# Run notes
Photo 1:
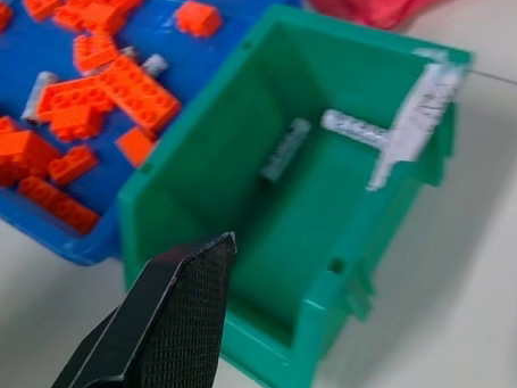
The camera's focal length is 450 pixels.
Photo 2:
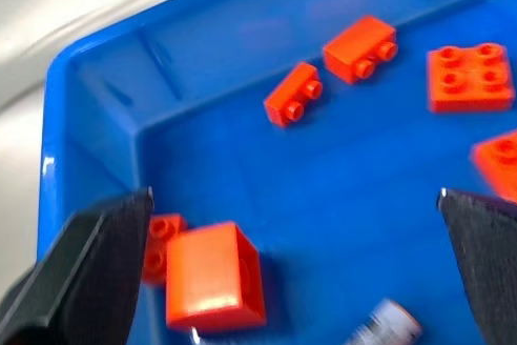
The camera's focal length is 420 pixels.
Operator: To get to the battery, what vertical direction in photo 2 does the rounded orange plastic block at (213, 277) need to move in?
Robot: Down.
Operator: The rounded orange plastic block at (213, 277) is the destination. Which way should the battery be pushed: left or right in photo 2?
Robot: Left.
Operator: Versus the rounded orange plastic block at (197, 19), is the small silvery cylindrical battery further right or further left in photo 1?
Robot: Left.
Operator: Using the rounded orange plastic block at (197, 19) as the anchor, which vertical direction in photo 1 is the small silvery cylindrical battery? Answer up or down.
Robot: Down.
